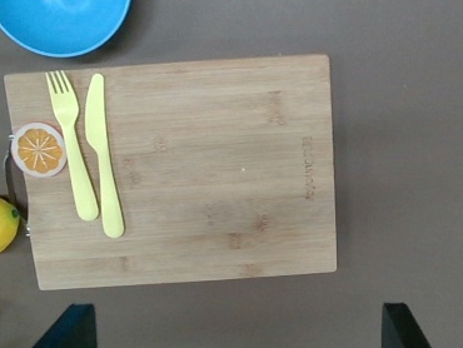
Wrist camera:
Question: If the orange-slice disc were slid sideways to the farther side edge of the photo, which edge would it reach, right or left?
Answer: right

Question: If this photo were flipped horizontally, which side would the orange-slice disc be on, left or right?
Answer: right

